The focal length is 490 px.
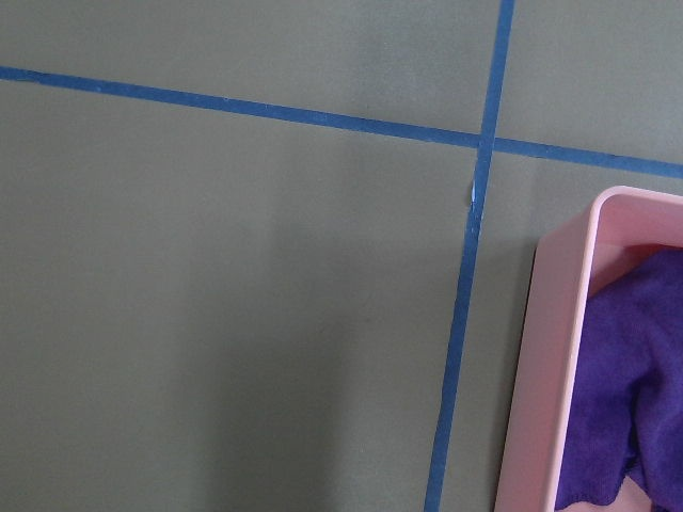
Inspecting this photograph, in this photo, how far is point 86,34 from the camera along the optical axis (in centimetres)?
37.5

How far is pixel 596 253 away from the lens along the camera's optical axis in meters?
0.34

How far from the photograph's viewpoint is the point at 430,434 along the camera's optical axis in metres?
0.34

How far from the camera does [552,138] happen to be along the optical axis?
35.2 centimetres

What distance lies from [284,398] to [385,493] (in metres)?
0.10

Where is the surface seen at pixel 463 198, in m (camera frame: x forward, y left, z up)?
(0.352, -0.086, 0.040)

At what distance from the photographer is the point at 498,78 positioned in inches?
14.07

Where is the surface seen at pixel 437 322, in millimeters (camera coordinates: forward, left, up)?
(346, -66, -48)

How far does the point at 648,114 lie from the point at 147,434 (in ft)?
1.38

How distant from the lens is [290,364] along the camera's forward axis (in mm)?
348

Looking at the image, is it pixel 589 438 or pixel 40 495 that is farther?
pixel 40 495

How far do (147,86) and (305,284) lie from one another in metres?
0.19

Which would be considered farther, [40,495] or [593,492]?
[40,495]

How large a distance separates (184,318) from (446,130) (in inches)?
9.15

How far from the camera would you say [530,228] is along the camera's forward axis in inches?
13.69

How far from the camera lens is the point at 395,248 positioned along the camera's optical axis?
351 millimetres

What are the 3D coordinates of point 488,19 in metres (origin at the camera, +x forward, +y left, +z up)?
(0.361, -0.107, 0.172)

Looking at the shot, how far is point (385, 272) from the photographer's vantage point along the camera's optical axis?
13.78 inches

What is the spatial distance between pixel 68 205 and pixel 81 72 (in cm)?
10.2
